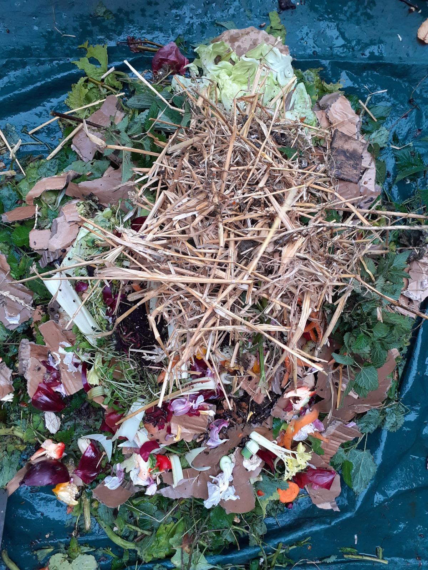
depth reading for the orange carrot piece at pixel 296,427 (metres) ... 0.53
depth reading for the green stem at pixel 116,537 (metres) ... 0.60
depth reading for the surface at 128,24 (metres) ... 0.54
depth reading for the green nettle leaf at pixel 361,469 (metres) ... 0.57
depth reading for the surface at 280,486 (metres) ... 0.55
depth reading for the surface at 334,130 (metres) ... 0.51
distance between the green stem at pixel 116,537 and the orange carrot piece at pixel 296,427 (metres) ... 0.31
